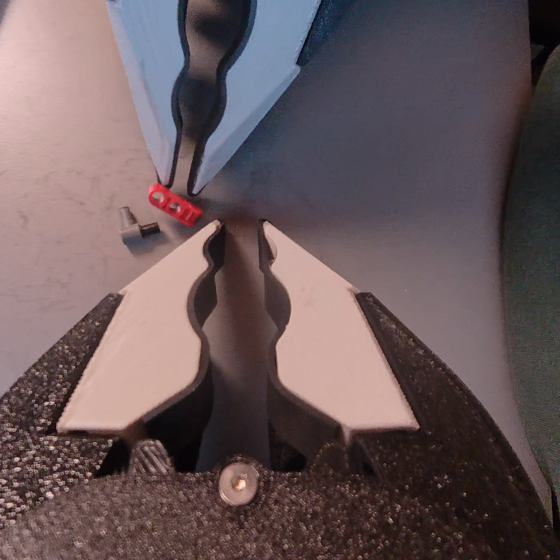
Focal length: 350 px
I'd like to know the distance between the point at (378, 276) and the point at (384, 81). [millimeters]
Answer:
About 106 mm.
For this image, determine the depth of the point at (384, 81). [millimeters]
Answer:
About 187 mm.
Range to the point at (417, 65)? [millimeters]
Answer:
About 194 mm.
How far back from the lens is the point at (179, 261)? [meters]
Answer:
About 0.11 m.
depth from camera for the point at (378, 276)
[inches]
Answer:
About 7 in.
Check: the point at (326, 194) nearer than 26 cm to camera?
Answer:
Yes.
